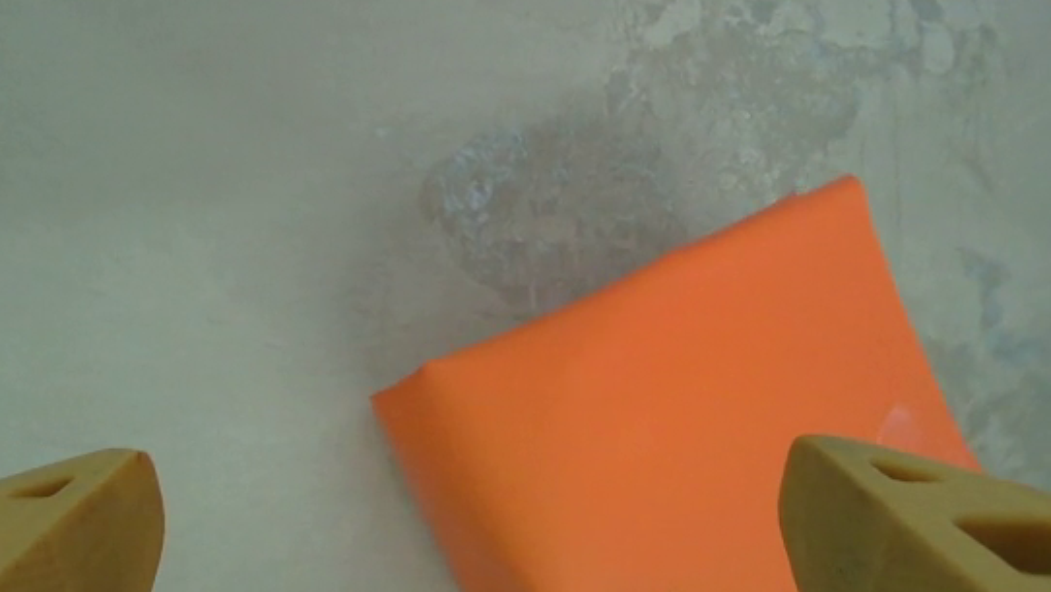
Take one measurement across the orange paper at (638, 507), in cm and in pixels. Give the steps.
Actual size ≈ 15.8 cm
Edge pixels: (462, 588), (929, 374)
Apparent size = √((929 − 462)² + (588 − 374)²) = 514 px
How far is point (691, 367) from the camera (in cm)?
20.6
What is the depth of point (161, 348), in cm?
24.2
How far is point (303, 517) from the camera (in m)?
0.234
